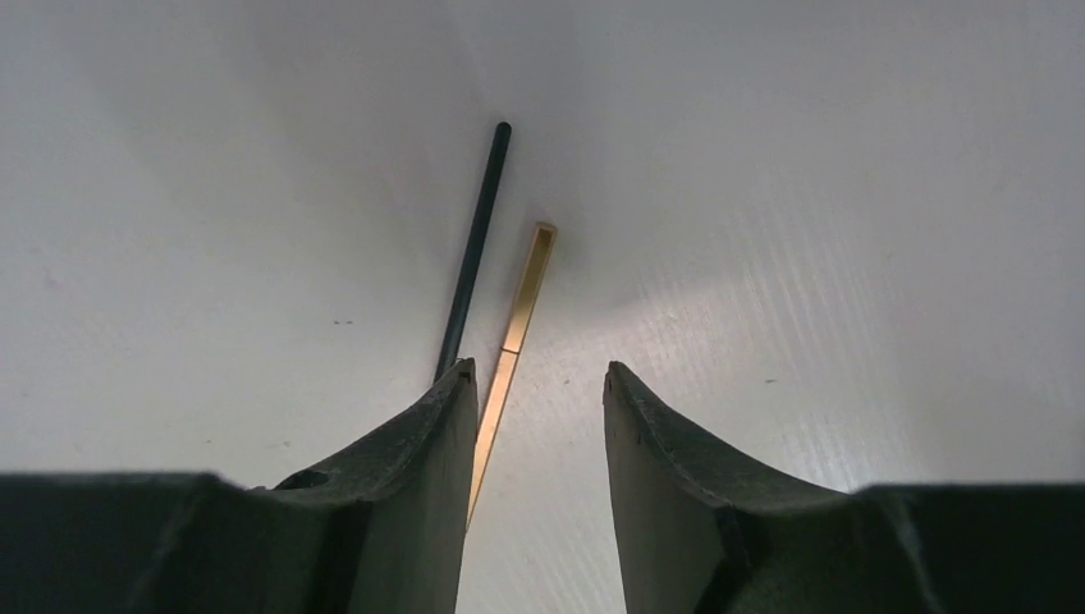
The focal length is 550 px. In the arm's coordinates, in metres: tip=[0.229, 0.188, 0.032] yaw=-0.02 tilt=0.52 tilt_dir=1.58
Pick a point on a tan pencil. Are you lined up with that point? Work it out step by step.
Tan pencil: pixel (527, 288)
Going straight down, the gripper lands at: (542, 328)
Gap right in the image ≈ -0.004 m
Gap up in the image ≈ 0.014 m
Image right, in the arm's axes = (cos(yaw), sin(yaw)) = (cos(-0.02), sin(-0.02)) = (1.000, -0.020)
Image up, in the arm's axes = (-sin(yaw), cos(yaw)) = (0.020, 1.000)
Move = gap right × image right + gap up × image up = -0.004 × (1.000, -0.020) + 0.014 × (0.020, 1.000) = (-0.004, 0.014) m
New position = tip + move = (0.229, 0.188) + (-0.004, 0.014) = (0.225, 0.202) m
Distance to move = √((-0.004)² + 0.014²) = 0.015 m
Lined up (within 0.02 m)? 0.015 < 0.02, so yes
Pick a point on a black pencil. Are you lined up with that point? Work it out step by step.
Black pencil: pixel (475, 255)
Going straight down, the gripper lands at: (542, 328)
Gap right in the image ≈ -0.020 m
Gap up in the image ≈ 0.024 m
Image right, in the arm's axes = (cos(yaw), sin(yaw)) = (cos(-0.02), sin(-0.02)) = (1.000, -0.020)
Image up, in the arm's axes = (-sin(yaw), cos(yaw)) = (0.020, 1.000)
Move = gap right × image right + gap up × image up = -0.020 × (1.000, -0.020) + 0.024 × (0.020, 1.000) = (-0.020, 0.024) m
New position = tip + move = (0.229, 0.188) + (-0.020, 0.024) = (0.209, 0.212) m
Distance to move = √((-0.020)² + 0.024²) = 0.031 m
Lined up (within 0.02 m)? 0.031 ≥ 0.02, so no
